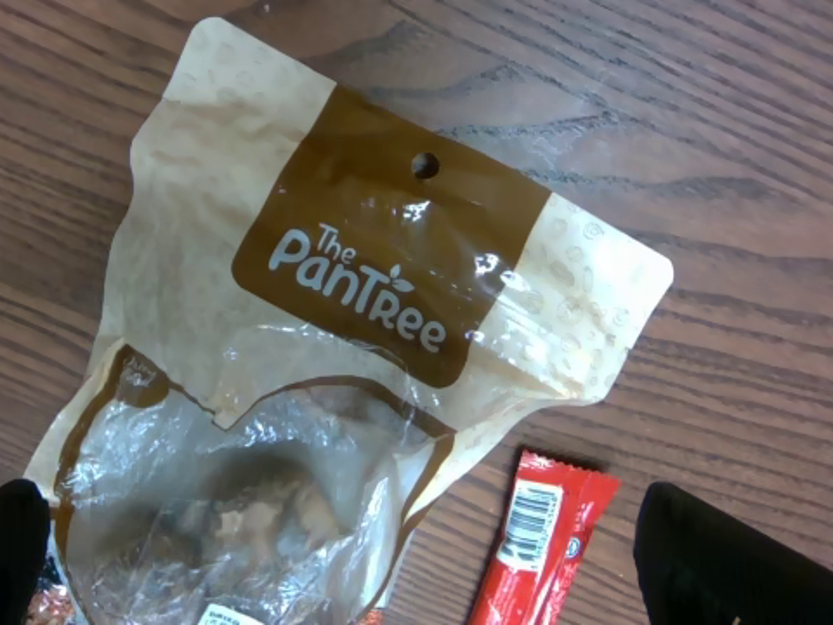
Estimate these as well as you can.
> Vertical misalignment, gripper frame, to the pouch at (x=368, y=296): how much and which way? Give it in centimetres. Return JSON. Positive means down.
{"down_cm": -0.9}
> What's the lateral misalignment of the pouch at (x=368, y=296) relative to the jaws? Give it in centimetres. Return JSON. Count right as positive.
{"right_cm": 1.0}
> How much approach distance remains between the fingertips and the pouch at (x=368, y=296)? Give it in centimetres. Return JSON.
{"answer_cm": 7.0}
